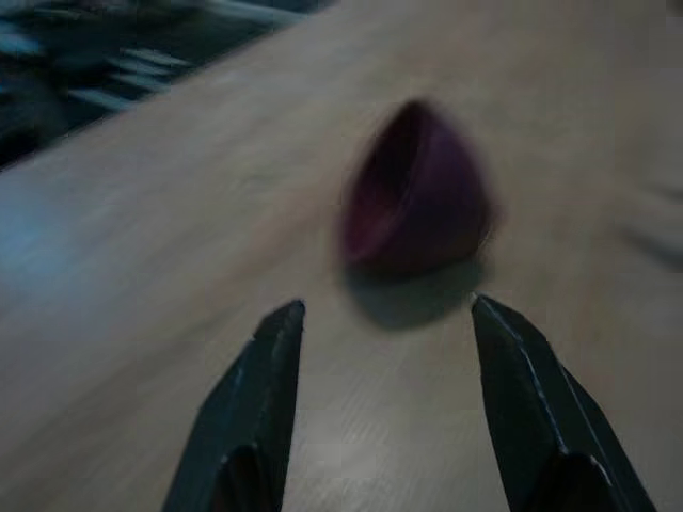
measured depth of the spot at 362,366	0.190 m
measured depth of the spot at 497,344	0.088 m
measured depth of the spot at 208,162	0.314 m
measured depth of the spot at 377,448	0.164 m
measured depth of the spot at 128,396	0.182 m
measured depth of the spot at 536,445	0.069 m
